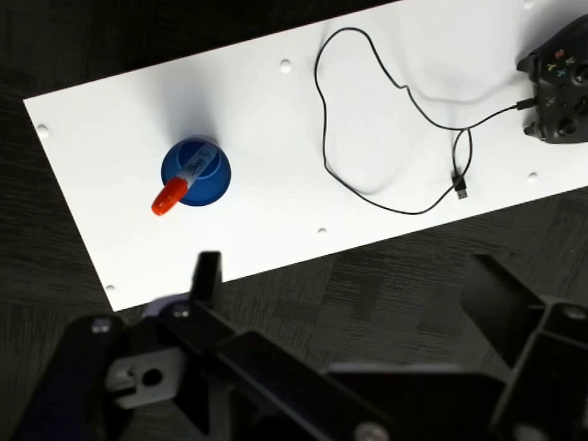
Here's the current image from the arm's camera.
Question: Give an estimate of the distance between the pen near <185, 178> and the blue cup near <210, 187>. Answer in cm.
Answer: 3.3 centimeters

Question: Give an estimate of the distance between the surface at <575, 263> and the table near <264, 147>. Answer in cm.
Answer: 135.8 centimeters

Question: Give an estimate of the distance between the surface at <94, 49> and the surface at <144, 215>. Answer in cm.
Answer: 67.9 centimeters

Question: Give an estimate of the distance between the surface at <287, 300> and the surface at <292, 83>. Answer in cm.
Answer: 92.3 centimeters

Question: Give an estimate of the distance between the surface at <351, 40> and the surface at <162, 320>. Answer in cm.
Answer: 50.6 centimeters

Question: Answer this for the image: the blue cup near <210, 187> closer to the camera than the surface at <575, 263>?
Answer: yes

